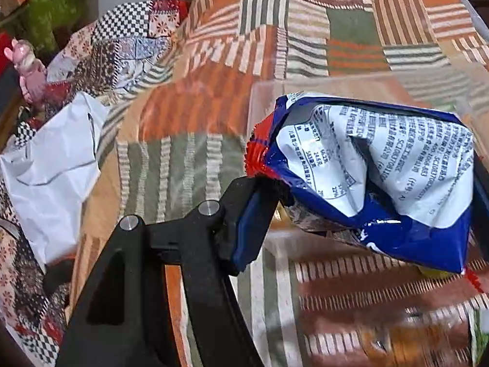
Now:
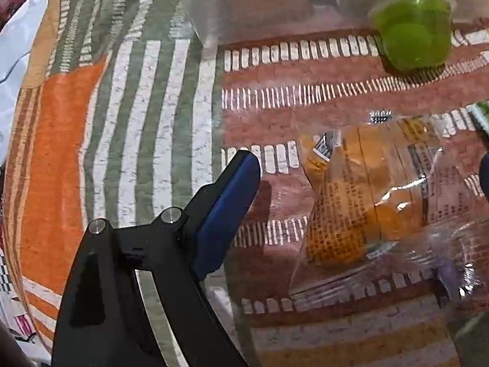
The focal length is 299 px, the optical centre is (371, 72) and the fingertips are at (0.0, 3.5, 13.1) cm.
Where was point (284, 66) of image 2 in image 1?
[343, 279]
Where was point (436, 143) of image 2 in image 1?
[447, 344]
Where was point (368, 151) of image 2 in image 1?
[406, 348]
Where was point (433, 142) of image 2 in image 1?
[446, 344]
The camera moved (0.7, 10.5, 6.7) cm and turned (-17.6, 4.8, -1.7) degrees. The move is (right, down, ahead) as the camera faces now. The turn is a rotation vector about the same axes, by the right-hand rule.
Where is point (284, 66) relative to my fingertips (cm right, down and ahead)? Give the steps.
Same point in image 1: (343, 279)
Lens distortion: too large to triangulate
Estimated depth: about 17.7 cm
Right of the camera: about -5.3 cm
Down from the camera: about -0.4 cm
Offset = (right, down, depth) - fingertips = (-5.3, -0.4, 17.7) - (0.0, 3.5, 13.1) = (-5.3, -3.9, 4.6) cm
Between the fingers? no
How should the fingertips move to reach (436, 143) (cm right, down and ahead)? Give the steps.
Same point in image 1: (447, 344)
Lens distortion: too large to triangulate
Estimated depth: about 11.2 cm
Right of the camera: about 2.5 cm
Down from the camera: about 2.8 cm
Offset = (right, down, depth) - fingertips = (2.5, 2.8, 11.2) - (0.0, 3.5, 13.1) = (2.5, -0.7, -1.9) cm
Between the fingers? maybe
